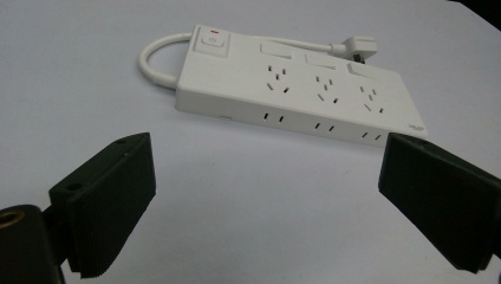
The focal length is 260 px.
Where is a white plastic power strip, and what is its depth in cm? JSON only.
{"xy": [256, 81], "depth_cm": 20.7}
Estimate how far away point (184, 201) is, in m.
0.16
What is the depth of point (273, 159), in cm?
19.6
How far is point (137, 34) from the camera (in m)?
0.24
